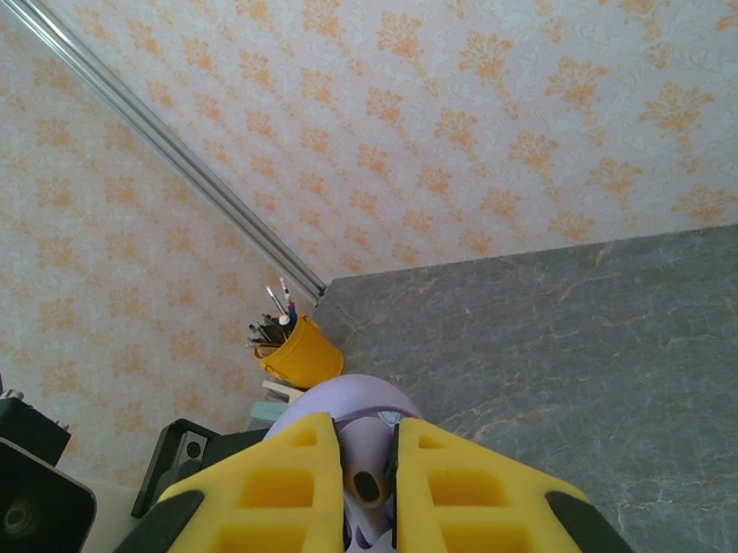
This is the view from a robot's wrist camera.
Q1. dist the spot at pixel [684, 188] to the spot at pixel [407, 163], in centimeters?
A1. ~32.7 cm

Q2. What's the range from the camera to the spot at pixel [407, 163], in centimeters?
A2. Looks like 62.3 cm.

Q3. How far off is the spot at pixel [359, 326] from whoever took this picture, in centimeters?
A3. It's about 78.9 cm away.

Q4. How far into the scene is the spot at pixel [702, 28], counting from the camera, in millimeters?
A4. Depth: 369 mm.

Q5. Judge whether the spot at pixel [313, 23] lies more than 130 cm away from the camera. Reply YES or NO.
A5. NO

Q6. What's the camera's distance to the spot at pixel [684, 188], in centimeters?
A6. Around 48.1 cm.

